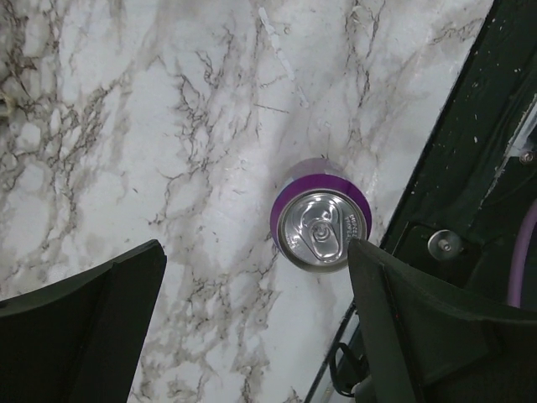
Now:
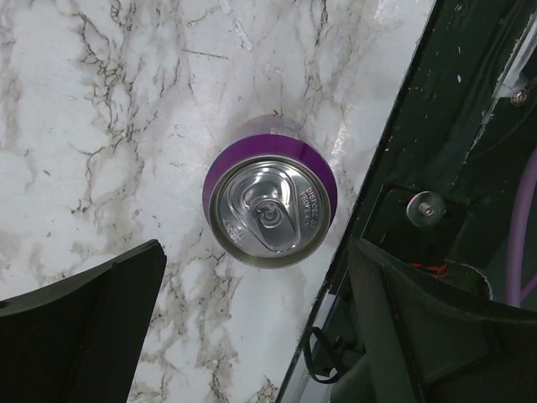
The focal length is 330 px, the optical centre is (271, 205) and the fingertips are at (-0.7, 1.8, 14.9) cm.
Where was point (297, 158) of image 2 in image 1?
[345, 192]
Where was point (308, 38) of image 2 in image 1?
[353, 101]
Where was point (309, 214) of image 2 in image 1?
[350, 234]
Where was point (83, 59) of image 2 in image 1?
[178, 107]
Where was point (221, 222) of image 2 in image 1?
[284, 236]
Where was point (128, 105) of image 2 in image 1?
[207, 143]
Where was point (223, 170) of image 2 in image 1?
[290, 197]
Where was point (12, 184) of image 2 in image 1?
[107, 197]
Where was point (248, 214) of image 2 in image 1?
[305, 230]
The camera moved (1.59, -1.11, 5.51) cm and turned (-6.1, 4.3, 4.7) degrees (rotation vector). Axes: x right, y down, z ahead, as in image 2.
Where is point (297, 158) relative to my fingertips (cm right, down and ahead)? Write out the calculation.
Match in image 1: (345, 192)
Lens distortion: small
With the camera's turn undone = (345, 192) rotated by (6.1, -4.3, -4.7) degrees = (317, 152)
Shift in x = 317 − 297 = 20 px
Pixels from centre = 317 − 271 = 46 px
Depth = (focal length × move right − pixels from centre × move ahead) ÷ shift = (330 × 1.59 − 46 × 5.51) ÷ 20 = (524.7 − 253.46) ÷ 20 = 271.24 ÷ 20 = 13.6 cm
Right of the camera = (x − centre x) × depth ÷ focal length = (297 − 271) × 13.6 ÷ 330 = 1.1 cm
Down from the camera = (y − centre y) × depth ÷ focal length = (158 − 205) × 13.6 ÷ 330 = -1.9 cm
From the fingertips = (right, down, depth) − fingertips = (1.1, -1.9, 13.6) − (-0.7, 1.8, 14.9) = (1.8, -3.7, -1.3) cm
Would the fingertips close on that exact spot? no
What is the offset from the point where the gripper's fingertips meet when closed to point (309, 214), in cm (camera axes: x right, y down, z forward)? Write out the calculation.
Match in image 1: (350, 234)
Lens distortion: small
With the camera's turn undone = (350, 234) rotated by (6.1, -4.3, -4.7) degrees = (325, 193)
Shift in y = 193 − 214 = -21 px
Pixels from centre = 193 − 205 = -12 px
Depth = (focal length × move down − pixels from centre × move ahead) ÷ shift = (330 × (-1.11) − (-12) × 5.51) ÷ (-21) = (-366.3 − (-66.12)) ÷ (-21) = -300.18 ÷ (-21) = 14.3 cm
Right of the camera = (x − centre x) × depth ÷ focal length = (309 − 271) × 14.3 ÷ 330 = 1.6 cm
Down from the camera = (y − centre y) × depth ÷ focal length = (214 − 205) × 14.3 ÷ 330 = 0.4 cm
From the fingertips = (right, down, depth) − fingertips = (1.6, 0.4, 14.3) − (-0.7, 1.8, 14.9) = (2.3, -1.4, -0.6) cm
Would the fingertips close on that exact spot? maybe
